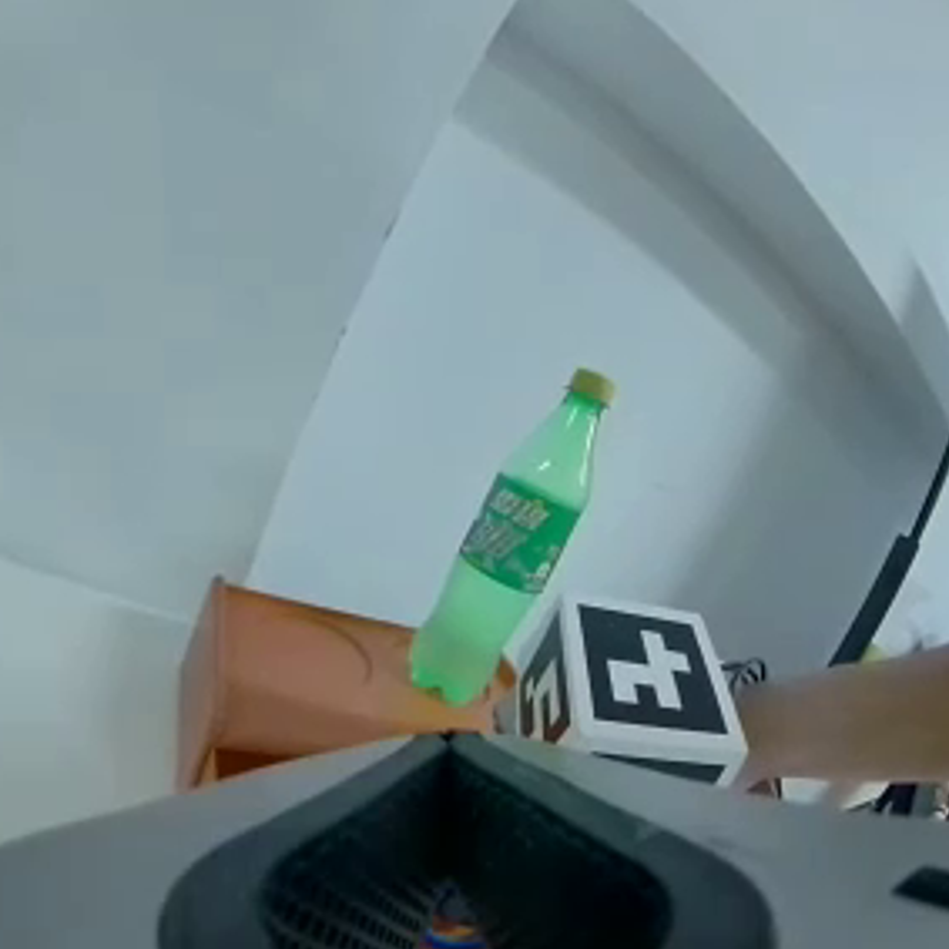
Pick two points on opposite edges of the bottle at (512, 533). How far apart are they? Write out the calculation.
Real size ≈ 5.7 cm
Opposite edges: (478, 516), (559, 557)
Size in pixels = √((559 − 478)² + (557 − 516)²) = 91 px
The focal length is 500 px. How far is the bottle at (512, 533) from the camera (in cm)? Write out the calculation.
Depth = focal length × real size ÷ size in pixels = 500 × 5.7 ÷ 91 = 31.3 cm
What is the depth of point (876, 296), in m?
0.628
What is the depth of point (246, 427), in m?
0.370
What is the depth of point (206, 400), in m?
0.355
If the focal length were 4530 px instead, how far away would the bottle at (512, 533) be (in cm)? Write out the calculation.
Depth = focal length × real size ÷ size in pixels = 4530 × 5.7 ÷ 91 = 283.7 cm
